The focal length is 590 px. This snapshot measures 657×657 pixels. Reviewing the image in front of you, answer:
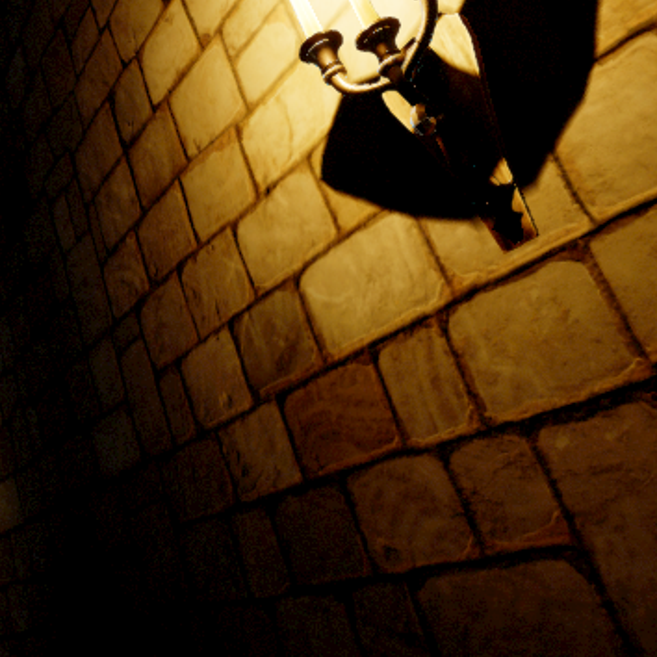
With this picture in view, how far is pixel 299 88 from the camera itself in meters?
1.89

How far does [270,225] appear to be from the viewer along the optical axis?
2.09 metres

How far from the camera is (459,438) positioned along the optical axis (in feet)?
5.58

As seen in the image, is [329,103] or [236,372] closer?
[329,103]

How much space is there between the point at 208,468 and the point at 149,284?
0.85 m

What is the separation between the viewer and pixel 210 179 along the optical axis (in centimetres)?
230

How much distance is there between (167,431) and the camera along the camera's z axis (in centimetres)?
276

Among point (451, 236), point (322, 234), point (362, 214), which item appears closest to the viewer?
point (451, 236)

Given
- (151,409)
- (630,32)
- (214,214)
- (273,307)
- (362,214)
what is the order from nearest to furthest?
(630,32) < (362,214) < (273,307) < (214,214) < (151,409)

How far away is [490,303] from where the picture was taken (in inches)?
61.1

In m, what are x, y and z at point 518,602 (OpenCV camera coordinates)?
(0.49, 0.68, 1.66)

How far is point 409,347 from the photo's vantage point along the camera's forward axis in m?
1.76

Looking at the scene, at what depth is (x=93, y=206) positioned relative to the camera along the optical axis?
303 centimetres

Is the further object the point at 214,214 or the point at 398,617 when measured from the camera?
the point at 214,214

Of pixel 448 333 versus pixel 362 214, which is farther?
pixel 362 214

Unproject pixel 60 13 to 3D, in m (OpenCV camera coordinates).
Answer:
(-1.49, -1.74, 3.04)

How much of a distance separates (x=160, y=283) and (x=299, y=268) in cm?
90

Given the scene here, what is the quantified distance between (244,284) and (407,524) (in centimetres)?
99

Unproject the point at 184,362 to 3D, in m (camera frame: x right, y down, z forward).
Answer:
(-0.62, 0.13, 2.58)

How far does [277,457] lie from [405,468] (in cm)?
58

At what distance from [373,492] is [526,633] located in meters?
0.53

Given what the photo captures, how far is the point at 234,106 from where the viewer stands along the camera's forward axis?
84.0 inches

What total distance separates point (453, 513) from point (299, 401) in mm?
630
